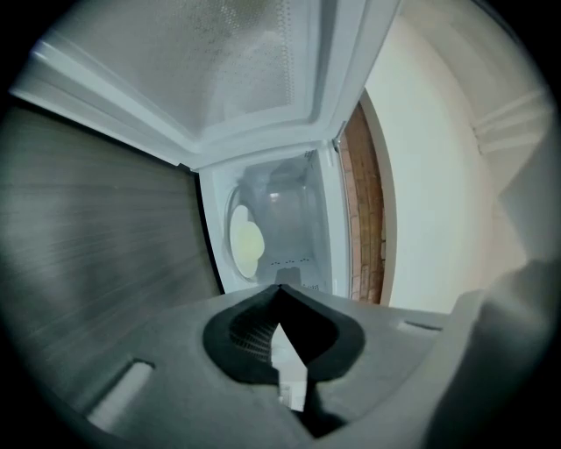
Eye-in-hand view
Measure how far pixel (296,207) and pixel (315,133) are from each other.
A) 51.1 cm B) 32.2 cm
B
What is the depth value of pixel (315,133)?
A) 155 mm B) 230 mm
A
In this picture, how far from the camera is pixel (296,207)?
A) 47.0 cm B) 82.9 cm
A
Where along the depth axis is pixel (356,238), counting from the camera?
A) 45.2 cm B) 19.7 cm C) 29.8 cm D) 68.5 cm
D
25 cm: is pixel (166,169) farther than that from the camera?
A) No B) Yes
A
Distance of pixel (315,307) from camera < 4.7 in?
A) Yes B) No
A
